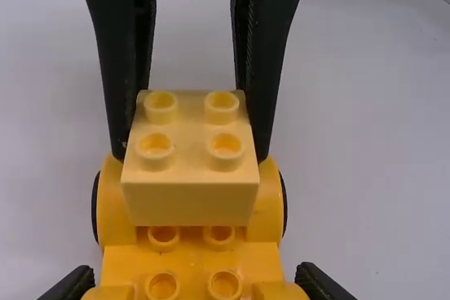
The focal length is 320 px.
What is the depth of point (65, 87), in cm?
18.1
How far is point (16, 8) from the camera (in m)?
0.247
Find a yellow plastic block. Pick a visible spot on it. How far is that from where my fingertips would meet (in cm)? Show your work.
Where the fingertips would meet: pixel (197, 282), depth ≈ 9.5 cm
Yellow plastic block: pixel (190, 171), depth ≈ 7.8 cm
Forward = object depth - fingertip depth = 7.8 - 9.5 = -1.7 cm
Right of the fingertips ≈ -0.2 cm
Down from the fingertips ≈ -3.3 cm
Total distance = √(forward² + right² + down²) = √((-1.7)² + (-0.2)² + (-3.3)²) = 3.7 cm
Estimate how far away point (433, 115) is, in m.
0.176
